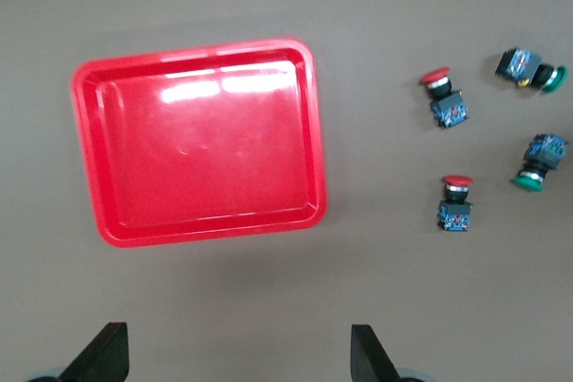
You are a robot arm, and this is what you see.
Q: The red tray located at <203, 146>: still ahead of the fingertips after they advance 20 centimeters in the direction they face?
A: yes
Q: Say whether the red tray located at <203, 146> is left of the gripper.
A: yes
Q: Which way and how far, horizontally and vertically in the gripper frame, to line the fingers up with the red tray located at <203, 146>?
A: left 7.9 centimeters, then up 9.0 centimeters
